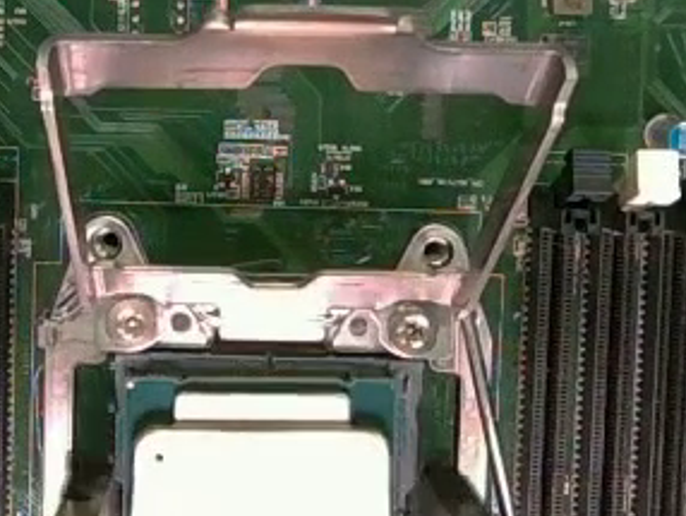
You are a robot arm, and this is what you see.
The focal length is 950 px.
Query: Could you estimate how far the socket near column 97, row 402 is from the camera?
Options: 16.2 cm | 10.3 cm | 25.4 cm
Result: 16.2 cm
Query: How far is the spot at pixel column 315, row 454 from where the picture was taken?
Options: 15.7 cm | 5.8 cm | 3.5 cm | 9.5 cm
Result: 15.7 cm
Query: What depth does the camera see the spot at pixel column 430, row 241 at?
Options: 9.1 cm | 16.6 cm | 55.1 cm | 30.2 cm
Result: 16.6 cm
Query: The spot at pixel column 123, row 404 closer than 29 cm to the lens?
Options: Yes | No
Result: Yes
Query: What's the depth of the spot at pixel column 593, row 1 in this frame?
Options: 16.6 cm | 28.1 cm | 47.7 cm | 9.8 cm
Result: 16.6 cm
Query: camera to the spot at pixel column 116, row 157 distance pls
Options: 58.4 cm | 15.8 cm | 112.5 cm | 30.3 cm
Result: 15.8 cm
